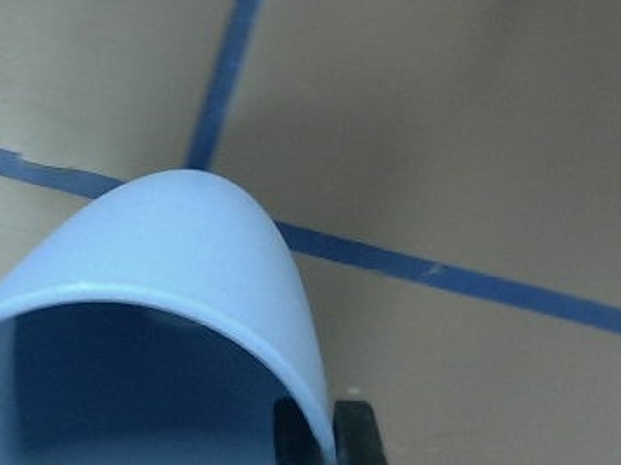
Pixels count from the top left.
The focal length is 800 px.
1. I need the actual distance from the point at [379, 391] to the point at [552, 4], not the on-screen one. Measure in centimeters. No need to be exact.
They're about 17 cm apart.
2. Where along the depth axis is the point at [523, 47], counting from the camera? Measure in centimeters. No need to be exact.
31 cm.
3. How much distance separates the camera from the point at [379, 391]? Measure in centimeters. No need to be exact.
33 cm, roughly.
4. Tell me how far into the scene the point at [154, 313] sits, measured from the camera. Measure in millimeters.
The depth is 257 mm.
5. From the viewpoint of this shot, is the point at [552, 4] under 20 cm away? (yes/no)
No
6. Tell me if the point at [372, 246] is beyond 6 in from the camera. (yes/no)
Yes
